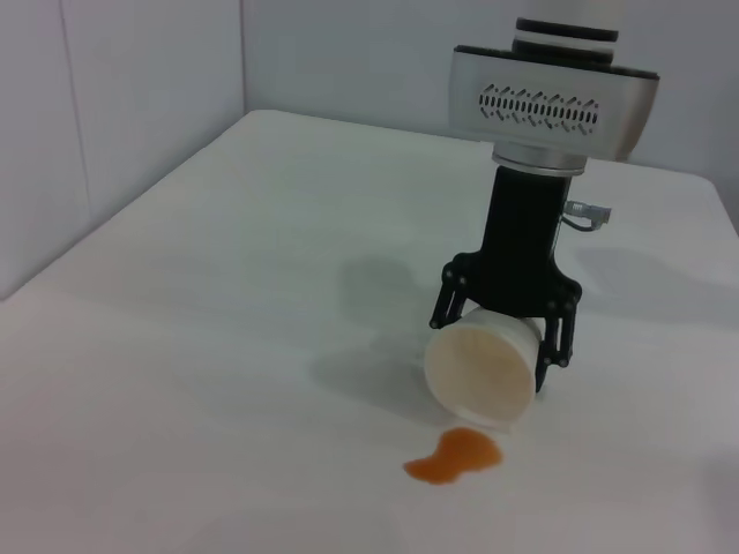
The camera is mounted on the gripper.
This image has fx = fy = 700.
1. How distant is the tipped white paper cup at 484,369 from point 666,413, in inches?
5.6 inches.
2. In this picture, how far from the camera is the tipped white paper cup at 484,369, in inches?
17.1 inches.
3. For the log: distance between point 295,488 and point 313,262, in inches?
9.7 inches.
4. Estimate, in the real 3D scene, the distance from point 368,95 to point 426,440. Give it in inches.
21.2 inches.
